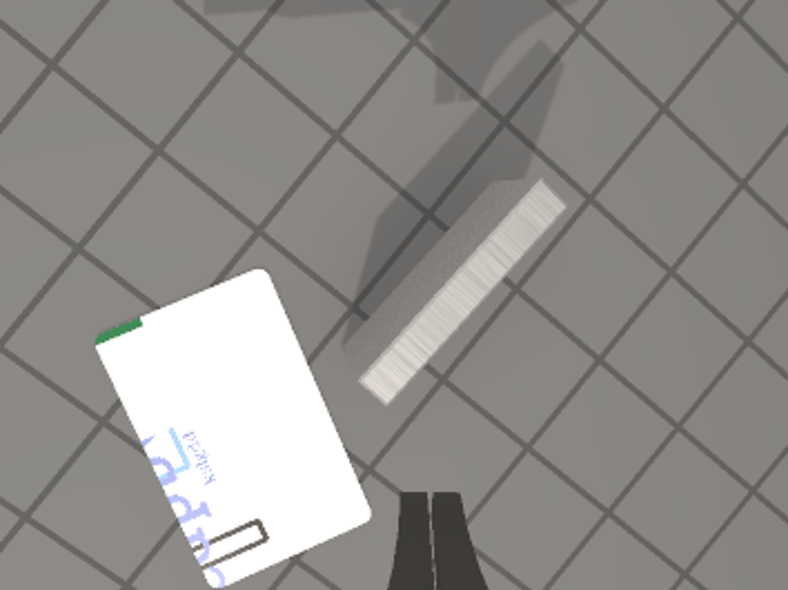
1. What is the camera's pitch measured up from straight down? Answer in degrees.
11°
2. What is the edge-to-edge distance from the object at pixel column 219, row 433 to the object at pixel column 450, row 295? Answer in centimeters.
1cm
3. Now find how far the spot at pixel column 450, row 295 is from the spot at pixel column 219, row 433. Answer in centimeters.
9cm
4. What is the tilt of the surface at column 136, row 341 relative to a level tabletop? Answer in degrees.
0°
